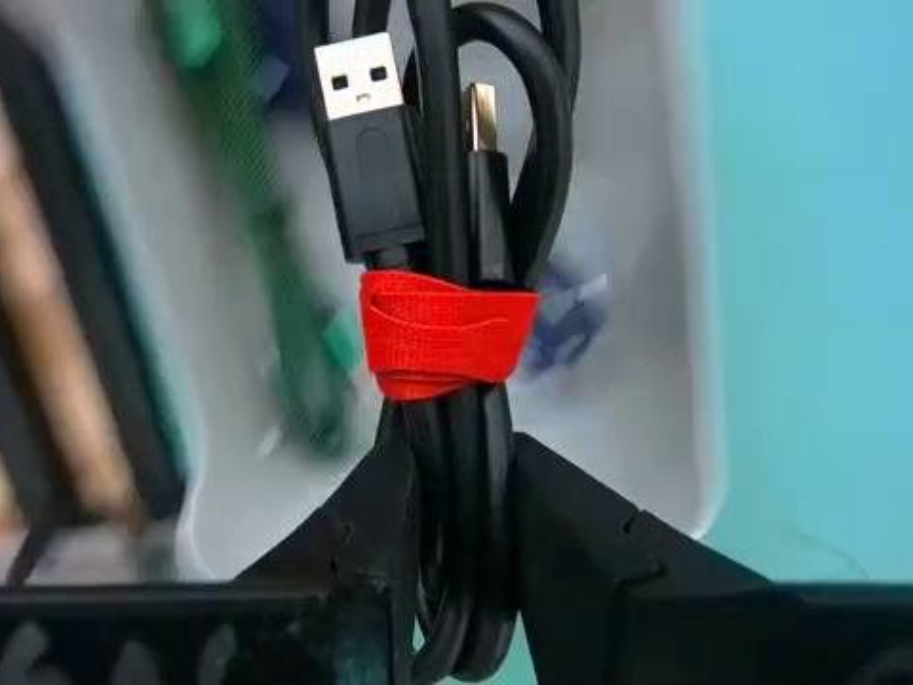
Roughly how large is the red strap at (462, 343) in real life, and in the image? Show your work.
Actual size ≈ 2.3 cm
Edges: (365, 331), (521, 351)
Size in the image = sqrt((521 - 365)^2 + (351 - 331)^2) = 157 px
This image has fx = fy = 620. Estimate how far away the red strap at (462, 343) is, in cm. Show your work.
Distance = focal length * actual size / size in the image = 620 * 2.3 / 157 = 9.1 cm
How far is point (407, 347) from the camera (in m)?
0.087
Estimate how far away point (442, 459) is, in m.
0.092
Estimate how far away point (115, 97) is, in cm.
16.1
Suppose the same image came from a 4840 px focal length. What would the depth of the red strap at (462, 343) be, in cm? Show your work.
Distance = focal length * actual size / size in the image = 4840 * 2.3 / 157 = 70.9 cm
